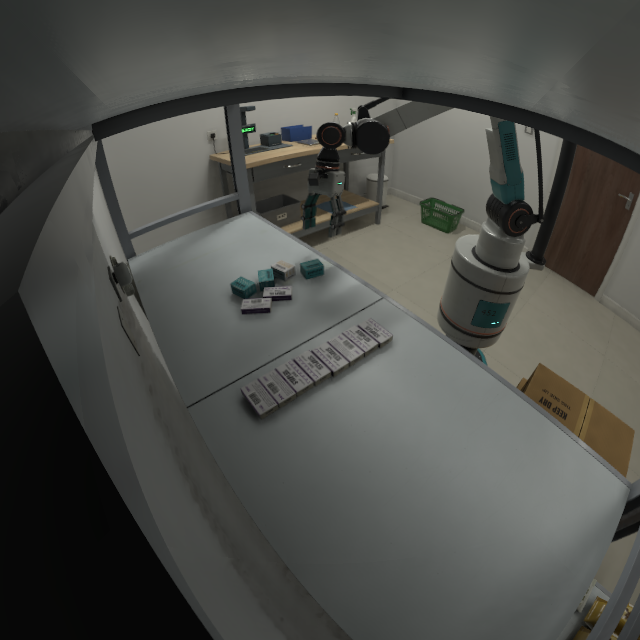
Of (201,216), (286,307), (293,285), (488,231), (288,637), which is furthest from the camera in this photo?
(201,216)

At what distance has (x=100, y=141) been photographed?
664 mm

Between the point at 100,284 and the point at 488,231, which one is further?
the point at 488,231

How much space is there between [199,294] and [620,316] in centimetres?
334.3

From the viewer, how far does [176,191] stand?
7.164ft

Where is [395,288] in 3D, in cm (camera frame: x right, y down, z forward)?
(56.0, -23.4, 225.0)

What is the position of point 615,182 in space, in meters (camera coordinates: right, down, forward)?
(2.452, -1.141, 1.553)

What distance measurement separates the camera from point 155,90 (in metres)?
0.090

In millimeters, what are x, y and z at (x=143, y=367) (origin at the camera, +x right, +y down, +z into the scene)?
(-420, 113, 652)

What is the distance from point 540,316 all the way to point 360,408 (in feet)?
7.246

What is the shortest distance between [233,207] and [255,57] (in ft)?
9.265

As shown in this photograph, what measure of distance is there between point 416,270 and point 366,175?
162.1cm

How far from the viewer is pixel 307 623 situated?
0.388m

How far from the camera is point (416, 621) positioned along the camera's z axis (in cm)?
25.2

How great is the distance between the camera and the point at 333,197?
0.749 metres

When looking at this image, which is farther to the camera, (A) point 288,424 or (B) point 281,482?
(A) point 288,424

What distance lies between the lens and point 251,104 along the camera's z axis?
212.0cm

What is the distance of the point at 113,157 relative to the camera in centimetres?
169.8

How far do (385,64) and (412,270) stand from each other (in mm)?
2481

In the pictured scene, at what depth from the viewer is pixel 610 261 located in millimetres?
1882

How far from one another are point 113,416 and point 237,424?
51.7 centimetres

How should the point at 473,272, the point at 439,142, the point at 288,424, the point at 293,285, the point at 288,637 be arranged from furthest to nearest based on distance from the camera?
1. the point at 439,142
2. the point at 473,272
3. the point at 293,285
4. the point at 288,424
5. the point at 288,637

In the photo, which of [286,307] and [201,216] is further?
[201,216]
